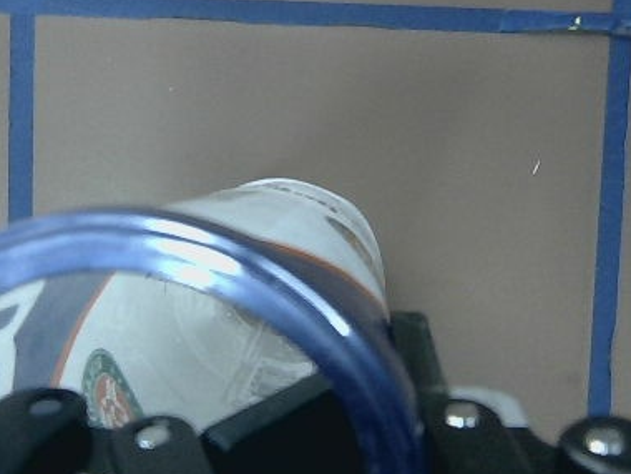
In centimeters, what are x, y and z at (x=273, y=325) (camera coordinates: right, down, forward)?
(-0.7, 1.5, 13.3)

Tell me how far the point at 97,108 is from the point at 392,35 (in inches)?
4.84

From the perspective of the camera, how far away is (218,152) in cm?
31.4

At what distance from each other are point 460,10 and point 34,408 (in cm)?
24.5

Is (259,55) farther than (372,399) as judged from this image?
Yes

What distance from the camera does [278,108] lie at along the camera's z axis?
0.312 meters

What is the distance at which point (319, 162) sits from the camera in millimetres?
315

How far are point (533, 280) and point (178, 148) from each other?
155 mm

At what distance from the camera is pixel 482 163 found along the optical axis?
1.032 ft

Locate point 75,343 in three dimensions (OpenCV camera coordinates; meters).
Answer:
(-0.054, 0.024, 0.178)

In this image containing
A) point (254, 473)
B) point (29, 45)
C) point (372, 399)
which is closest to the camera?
point (254, 473)

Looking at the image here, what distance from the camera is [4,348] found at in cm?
16.9

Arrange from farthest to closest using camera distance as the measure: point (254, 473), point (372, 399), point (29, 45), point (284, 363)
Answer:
point (29, 45) > point (284, 363) > point (372, 399) > point (254, 473)

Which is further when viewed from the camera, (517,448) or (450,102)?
(450,102)

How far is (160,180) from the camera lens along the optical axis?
0.315m

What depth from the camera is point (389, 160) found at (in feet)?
1.032

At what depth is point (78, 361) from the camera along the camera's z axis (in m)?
0.179

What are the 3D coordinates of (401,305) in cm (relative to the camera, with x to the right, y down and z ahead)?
(3.5, 2.8, 32.1)

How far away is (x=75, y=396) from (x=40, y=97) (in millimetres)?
219

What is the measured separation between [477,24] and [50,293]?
0.208 metres

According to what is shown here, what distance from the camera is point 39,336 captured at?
0.173 metres

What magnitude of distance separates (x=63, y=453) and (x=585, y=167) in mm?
257

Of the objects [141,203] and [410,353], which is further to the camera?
[141,203]
